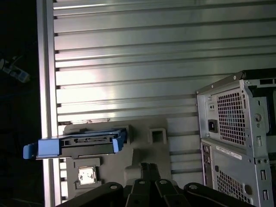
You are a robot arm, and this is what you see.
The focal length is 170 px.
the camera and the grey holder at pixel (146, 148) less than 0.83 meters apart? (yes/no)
Yes
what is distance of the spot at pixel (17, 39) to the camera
1.213 meters
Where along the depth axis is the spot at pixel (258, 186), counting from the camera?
0.189 meters
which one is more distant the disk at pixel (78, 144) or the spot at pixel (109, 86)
The spot at pixel (109, 86)
